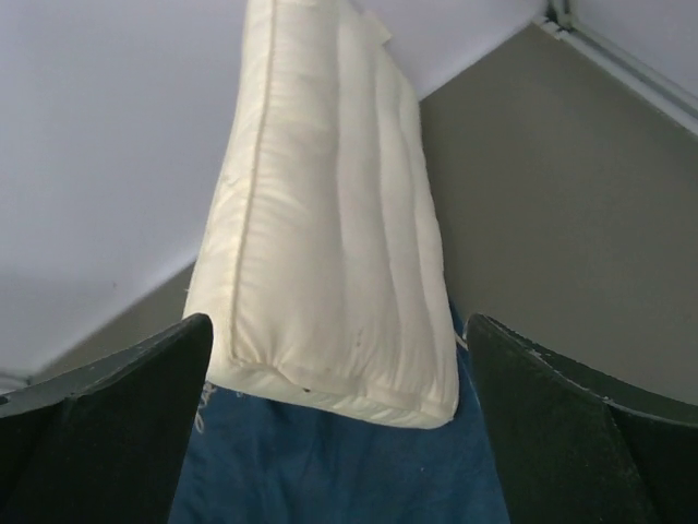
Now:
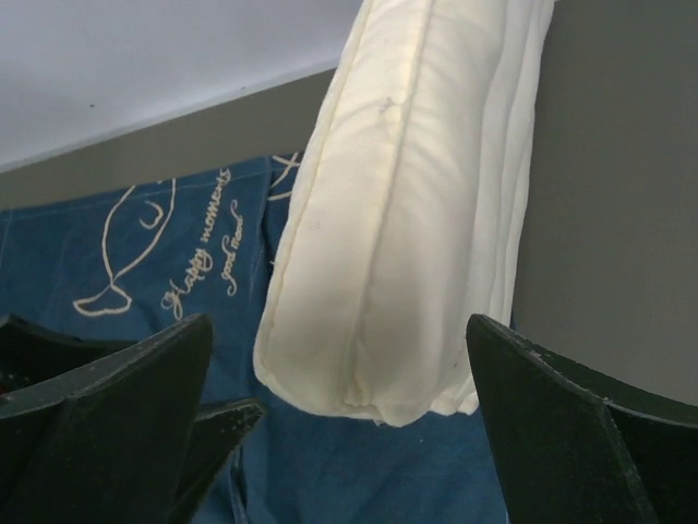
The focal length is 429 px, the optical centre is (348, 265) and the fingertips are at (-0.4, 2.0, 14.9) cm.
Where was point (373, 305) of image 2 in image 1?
[244, 293]
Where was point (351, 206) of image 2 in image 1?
[223, 242]
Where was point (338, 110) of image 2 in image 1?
[215, 195]
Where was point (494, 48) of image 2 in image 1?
[320, 131]
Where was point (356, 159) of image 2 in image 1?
[226, 214]
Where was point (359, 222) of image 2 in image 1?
[228, 248]
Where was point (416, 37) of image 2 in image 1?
[254, 139]
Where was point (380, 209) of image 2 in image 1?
[238, 236]
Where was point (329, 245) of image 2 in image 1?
[213, 268]
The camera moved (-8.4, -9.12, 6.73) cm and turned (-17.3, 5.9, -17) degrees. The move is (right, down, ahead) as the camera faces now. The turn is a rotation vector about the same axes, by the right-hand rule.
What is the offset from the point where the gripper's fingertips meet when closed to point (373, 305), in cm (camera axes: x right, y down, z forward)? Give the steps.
Match in image 1: (244, 293)
Lens distortion: small
Corrected for the turn = (244, 293) rotated by (17.3, -5.9, 17) degrees = (207, 121)
Shift in y = 121 - 305 = -184 px
Pixels from centre = 121 - 265 = -144 px
Depth = (focal length * move down - pixels from centre * move ahead) / shift = (429 * (-9.12) - (-144) * 6.73) / (-184) = (-3912.48 - (-969.12)) / (-184) = -2943.36 / (-184) = 16.0 cm
Right of the camera = (x - centre x) * depth / focal length = (373 - 348) * 16.0 / 429 = 0.9 cm
Down from the camera = (y - centre y) * depth / focal length = (305 - 265) * 16.0 / 429 = 1.5 cm
Offset = (right, down, depth) - fingertips = (0.9, 1.5, 16.0) - (-0.4, 2.0, 14.9) = (1.3, -0.5, 1.1) cm
Between the fingers? maybe
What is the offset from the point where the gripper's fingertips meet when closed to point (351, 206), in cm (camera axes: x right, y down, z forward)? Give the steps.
Match in image 1: (223, 242)
Lens distortion: small
Corrected for the turn = (223, 242) rotated by (17.3, -5.9, 17) degrees = (196, 56)
Shift in x = 196 - 351 = -155 px
Pixels from centre = 196 - 348 = -152 px
Depth = (focal length * move right - pixels from centre * move ahead) / shift = (429 * (-8.4) - (-152) * 6.73) / (-155) = (-3603.6 - (-1022.96)) / (-155) = -2580.64 / (-155) = 16.6 cm
Right of the camera = (x - centre x) * depth / focal length = (351 - 348) * 16.6 / 429 = 0.1 cm
Down from the camera = (y - centre y) * depth / focal length = (206 - 265) * 16.6 / 429 = -2.3 cm
Offset = (right, down, depth) - fingertips = (0.1, -2.3, 16.6) - (-0.4, 2.0, 14.9) = (0.5, -4.3, 1.7) cm
Between the fingers? no
